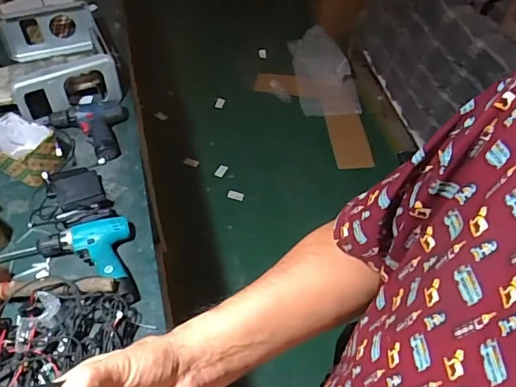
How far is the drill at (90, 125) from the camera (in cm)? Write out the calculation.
Opposite edges: (45, 118), (128, 118)
Real size ≈ 20.4 cm
Size in the image = 128 - 45 = 83 px
Focal length ≈ 460 px
Depth = focal length × real size / size in the image = 460 × 20.4 / 83 = 113.1 cm
